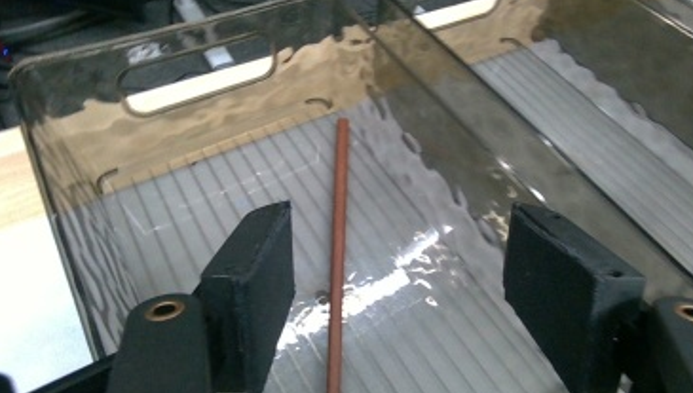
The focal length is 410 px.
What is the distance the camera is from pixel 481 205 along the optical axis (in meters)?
0.188

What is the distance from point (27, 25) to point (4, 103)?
296 millimetres

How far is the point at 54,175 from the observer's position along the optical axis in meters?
0.159

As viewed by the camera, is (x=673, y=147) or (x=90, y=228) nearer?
(x=90, y=228)

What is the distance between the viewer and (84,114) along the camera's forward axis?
0.685 feet

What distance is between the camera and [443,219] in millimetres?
219

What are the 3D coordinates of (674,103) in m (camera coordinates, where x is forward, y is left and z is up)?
(0.264, -0.218, 0.062)

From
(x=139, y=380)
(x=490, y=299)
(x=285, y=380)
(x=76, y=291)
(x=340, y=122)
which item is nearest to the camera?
(x=139, y=380)

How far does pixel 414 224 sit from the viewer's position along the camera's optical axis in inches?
9.12

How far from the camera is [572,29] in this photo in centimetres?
31.2

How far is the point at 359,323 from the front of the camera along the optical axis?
7.83 inches

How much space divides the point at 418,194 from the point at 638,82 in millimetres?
187

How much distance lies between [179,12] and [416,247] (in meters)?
1.461

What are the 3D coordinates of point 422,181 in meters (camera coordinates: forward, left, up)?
(0.223, -0.041, 0.008)

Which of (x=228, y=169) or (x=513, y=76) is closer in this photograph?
(x=228, y=169)

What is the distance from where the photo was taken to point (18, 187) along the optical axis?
0.249 meters

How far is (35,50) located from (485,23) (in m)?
1.416

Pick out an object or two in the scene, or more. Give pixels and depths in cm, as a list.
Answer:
- brown chopstick [340,215]: 22.9 cm
